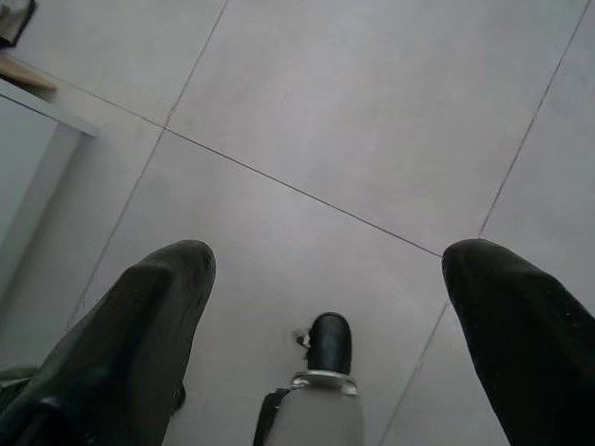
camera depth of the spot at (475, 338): 86 millimeters
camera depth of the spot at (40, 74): 754 millimeters
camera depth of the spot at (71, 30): 770 millimeters
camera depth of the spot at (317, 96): 685 millimeters
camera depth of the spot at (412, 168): 661 millimeters
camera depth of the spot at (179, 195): 701 millimeters
